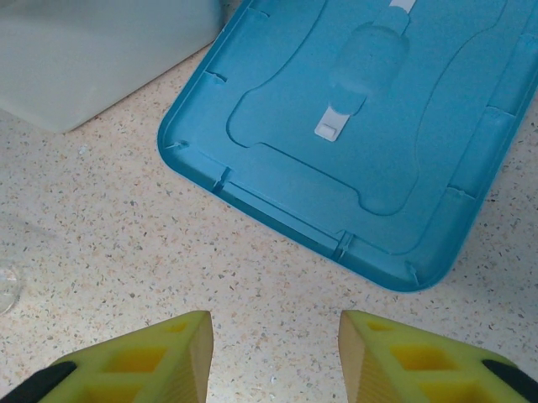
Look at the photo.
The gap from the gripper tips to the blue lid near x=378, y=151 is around 20 centimeters.
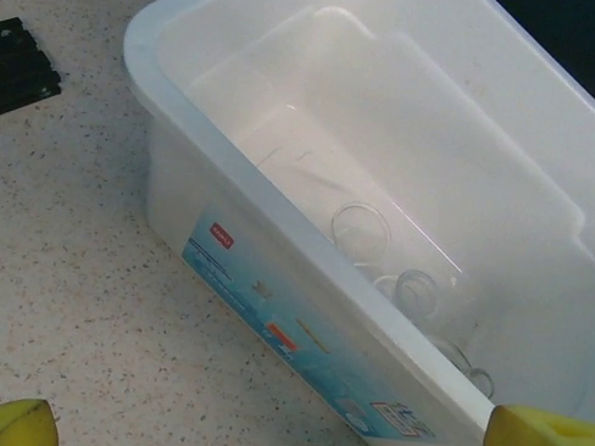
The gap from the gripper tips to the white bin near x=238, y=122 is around 33 centimeters.
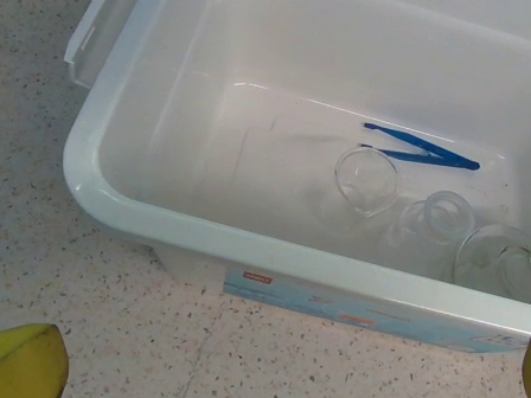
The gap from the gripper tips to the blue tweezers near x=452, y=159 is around 36 centimeters.
